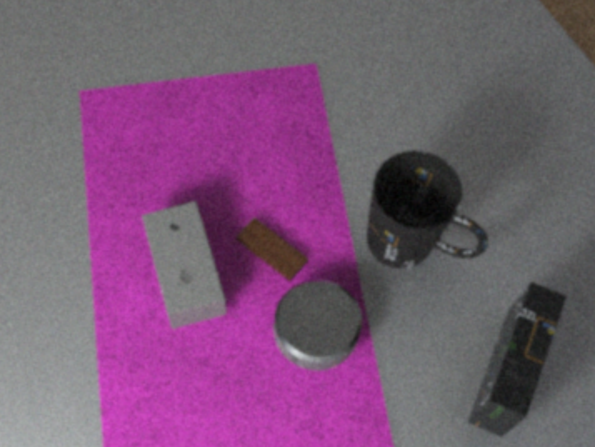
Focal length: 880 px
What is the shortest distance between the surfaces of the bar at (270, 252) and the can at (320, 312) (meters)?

0.015

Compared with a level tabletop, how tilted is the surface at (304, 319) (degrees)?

0

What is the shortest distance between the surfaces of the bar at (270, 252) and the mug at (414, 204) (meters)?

0.065

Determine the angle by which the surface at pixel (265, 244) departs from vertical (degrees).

89

